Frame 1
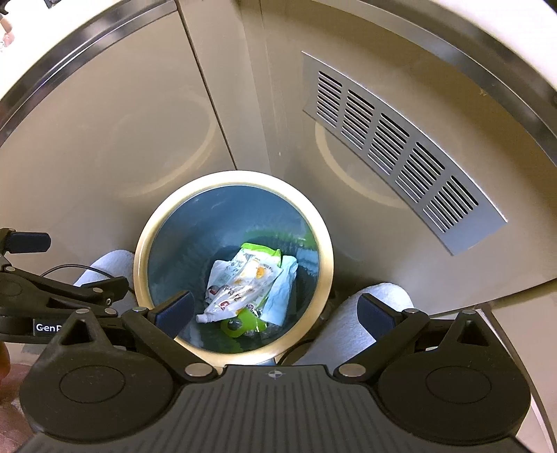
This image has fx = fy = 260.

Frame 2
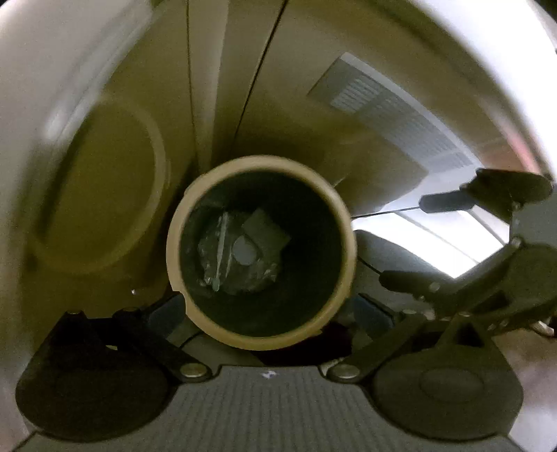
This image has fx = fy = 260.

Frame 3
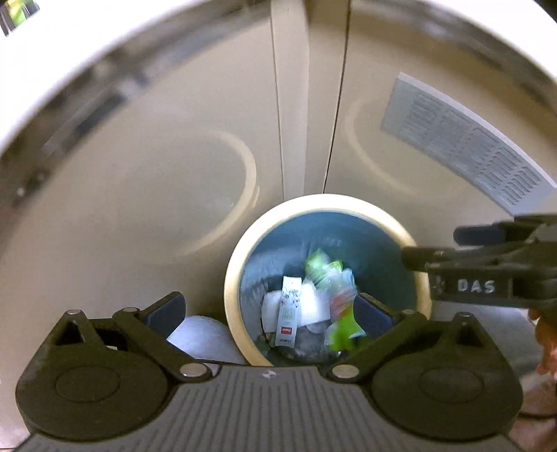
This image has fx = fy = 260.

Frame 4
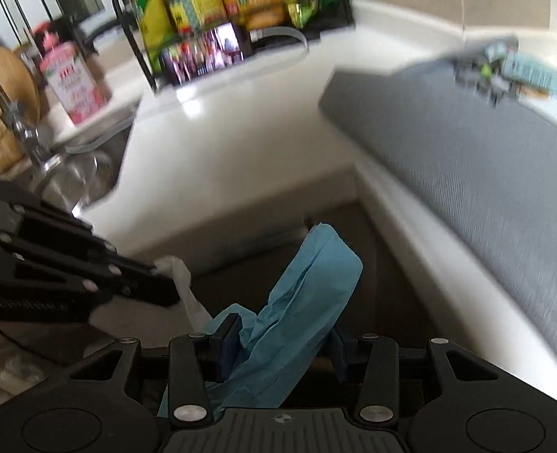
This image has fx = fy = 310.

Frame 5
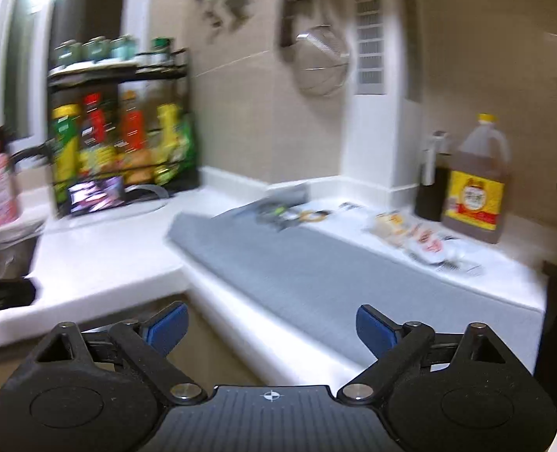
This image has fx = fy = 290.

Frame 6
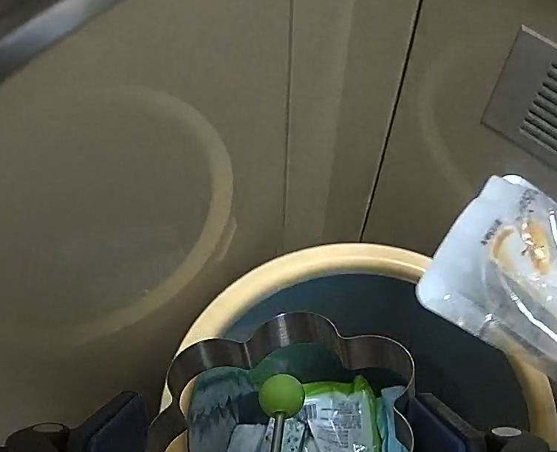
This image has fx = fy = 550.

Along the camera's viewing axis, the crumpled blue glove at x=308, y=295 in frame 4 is 12 cm out.
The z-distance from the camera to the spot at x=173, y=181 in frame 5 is 74 cm.
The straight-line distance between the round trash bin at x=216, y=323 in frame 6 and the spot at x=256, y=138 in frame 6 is 13 cm.
